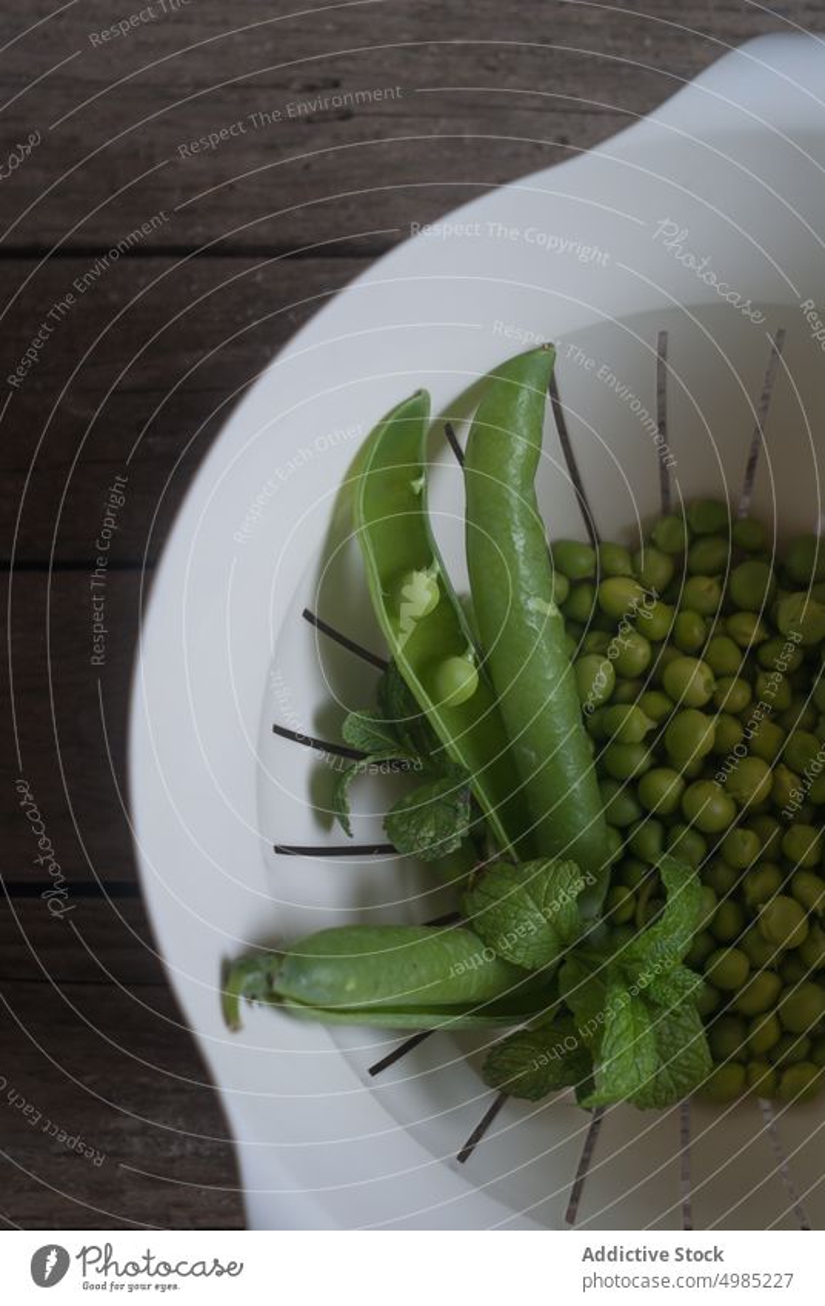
The green mint leaves at (x=614, y=1011) measures 40 millimeters across.
The open pea pod at (x=530, y=617) measures 13 millimeters across.
In real life, the open pea pod at (x=530, y=617) is about 82 millimeters long.
